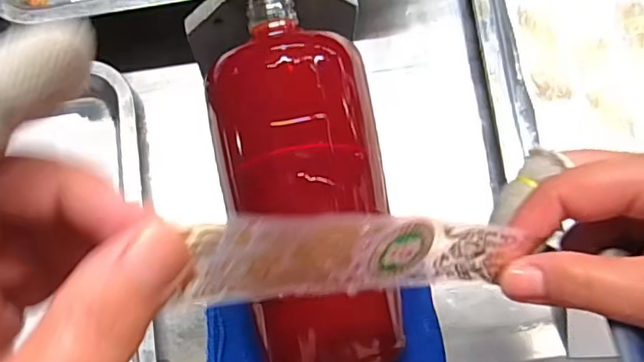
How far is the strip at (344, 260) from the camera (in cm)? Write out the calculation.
Edge pixels: (191, 263), (513, 242)
Real size ≈ 10.6 cm
Size in pixels = √((513 - 191)² + (263 - 242)²) = 323 px
Focal length ≈ 550 px
Distance = focal length × real size / size in pixels = 550 × 10.6 / 323 = 18.0 cm
